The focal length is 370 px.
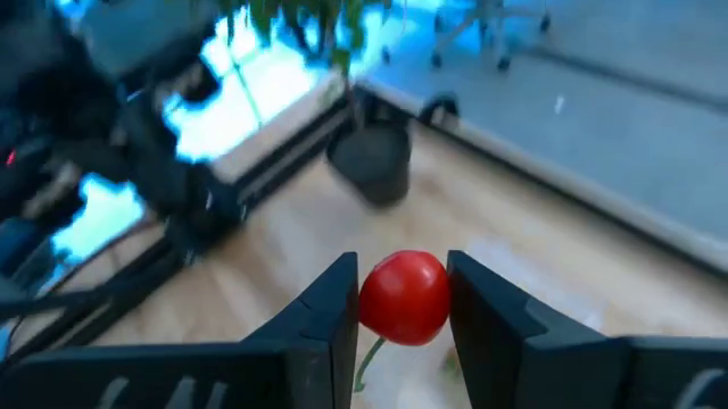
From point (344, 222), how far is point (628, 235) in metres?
0.372

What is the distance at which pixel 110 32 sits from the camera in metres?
0.258

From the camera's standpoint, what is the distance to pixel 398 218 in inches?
21.30

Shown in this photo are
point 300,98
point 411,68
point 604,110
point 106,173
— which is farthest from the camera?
point 411,68

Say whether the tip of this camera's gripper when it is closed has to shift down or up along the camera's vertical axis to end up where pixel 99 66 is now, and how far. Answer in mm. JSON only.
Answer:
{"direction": "up", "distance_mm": 118}

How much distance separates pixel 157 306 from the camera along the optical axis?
56.8 cm

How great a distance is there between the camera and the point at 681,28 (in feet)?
5.763

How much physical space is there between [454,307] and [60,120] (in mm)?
311

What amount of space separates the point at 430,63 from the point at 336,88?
5.082 feet

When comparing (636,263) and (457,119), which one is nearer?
(636,263)

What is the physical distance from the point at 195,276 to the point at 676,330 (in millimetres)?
625

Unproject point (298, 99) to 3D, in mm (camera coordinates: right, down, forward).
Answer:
(-152, -222, 772)

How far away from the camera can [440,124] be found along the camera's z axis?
61.3 centimetres

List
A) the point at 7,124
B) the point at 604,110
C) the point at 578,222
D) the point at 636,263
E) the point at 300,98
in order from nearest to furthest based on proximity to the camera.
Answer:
the point at 7,124 < the point at 636,263 < the point at 578,222 < the point at 300,98 < the point at 604,110

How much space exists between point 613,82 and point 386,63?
1208 millimetres

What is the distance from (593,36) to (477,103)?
2.362 feet

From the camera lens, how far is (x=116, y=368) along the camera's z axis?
1.38 inches

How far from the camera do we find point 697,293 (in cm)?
38.3

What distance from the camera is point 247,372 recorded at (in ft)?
0.115

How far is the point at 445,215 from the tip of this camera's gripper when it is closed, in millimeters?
426

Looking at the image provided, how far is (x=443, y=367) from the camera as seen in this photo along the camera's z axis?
0.407 m

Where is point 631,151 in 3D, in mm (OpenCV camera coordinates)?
(1041, -214, 1457)

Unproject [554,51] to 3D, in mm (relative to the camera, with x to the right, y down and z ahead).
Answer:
(957, -802, 1908)

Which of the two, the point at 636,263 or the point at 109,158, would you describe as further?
the point at 636,263

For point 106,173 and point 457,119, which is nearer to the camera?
point 106,173

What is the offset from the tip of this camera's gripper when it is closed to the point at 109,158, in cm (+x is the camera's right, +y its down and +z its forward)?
(-21.6, -5.5, 17.8)

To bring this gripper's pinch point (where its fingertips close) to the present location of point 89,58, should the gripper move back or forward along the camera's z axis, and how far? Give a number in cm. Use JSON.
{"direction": "forward", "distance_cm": 14.5}
